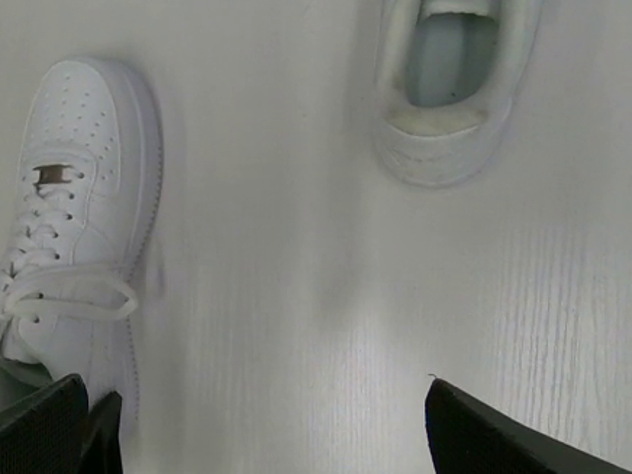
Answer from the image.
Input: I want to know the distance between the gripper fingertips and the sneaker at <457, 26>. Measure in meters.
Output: I'd put it at 0.264 meters.
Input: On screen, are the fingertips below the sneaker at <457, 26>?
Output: Yes.
